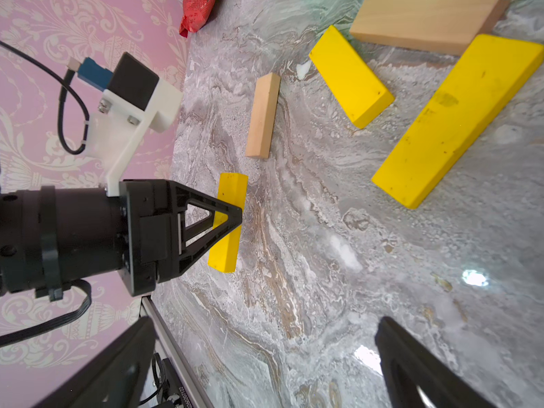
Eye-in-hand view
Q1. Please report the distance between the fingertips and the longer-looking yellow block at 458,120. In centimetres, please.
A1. 14.4cm

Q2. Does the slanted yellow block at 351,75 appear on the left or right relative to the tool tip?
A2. right

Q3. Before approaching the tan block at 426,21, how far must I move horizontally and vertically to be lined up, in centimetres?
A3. right 10.2cm and up 11.7cm

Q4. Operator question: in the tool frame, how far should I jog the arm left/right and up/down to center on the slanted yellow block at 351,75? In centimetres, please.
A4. right 6.8cm and up 8.9cm

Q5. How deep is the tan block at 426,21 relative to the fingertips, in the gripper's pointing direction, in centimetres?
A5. 11.4cm

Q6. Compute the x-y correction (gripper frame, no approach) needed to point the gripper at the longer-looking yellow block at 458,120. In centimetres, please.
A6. right 10.7cm and up 6.8cm

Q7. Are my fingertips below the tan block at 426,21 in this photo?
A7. yes

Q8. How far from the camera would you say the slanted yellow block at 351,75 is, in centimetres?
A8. 18.1cm

